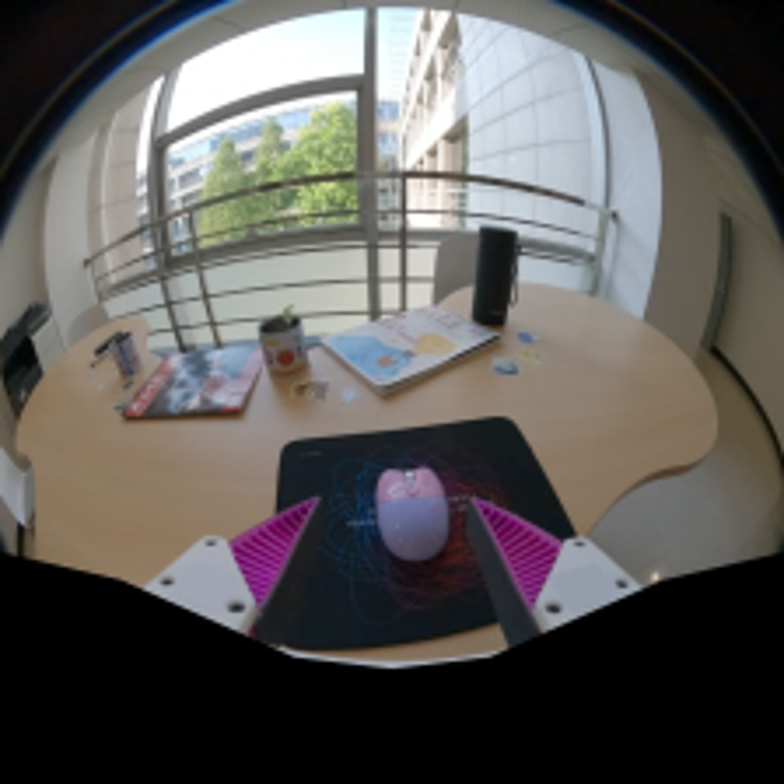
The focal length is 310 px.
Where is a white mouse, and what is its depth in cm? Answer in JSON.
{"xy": [414, 512], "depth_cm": 24.7}
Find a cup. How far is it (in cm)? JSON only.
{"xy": [285, 348], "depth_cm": 44.2}
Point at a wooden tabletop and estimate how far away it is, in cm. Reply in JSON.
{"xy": [596, 404], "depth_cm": 41.8}
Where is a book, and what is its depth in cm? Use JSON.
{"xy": [190, 383], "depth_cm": 46.3}
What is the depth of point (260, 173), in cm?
131.6
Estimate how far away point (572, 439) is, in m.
0.362
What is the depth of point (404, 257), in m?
1.611
